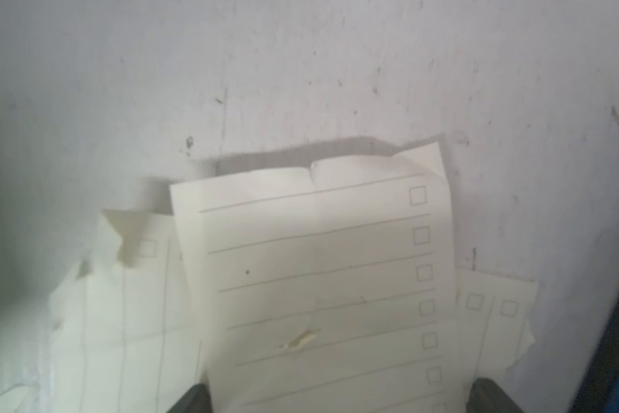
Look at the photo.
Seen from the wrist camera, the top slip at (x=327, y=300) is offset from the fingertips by 0.2 cm left.
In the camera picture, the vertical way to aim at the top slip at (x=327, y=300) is up.
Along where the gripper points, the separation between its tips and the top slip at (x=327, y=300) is 1.0 cm.
